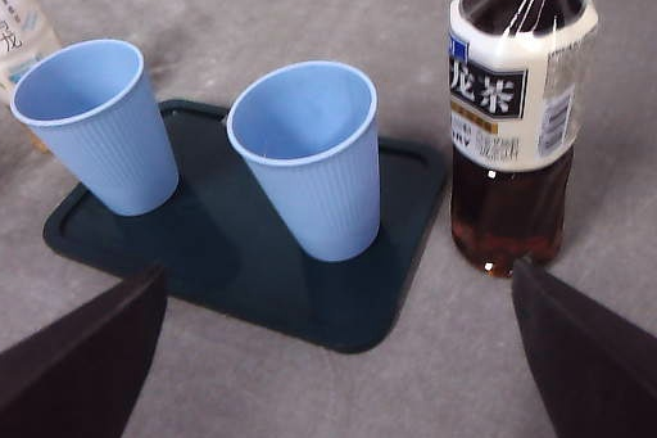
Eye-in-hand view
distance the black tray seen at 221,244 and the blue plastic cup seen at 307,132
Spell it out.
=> ninety-eight millimetres
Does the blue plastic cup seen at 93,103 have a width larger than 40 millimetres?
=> yes
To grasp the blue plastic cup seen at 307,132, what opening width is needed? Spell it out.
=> seventy-one millimetres
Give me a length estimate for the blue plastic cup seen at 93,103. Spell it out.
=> one hundred twenty-one millimetres
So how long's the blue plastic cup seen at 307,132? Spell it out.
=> one hundred fifteen millimetres
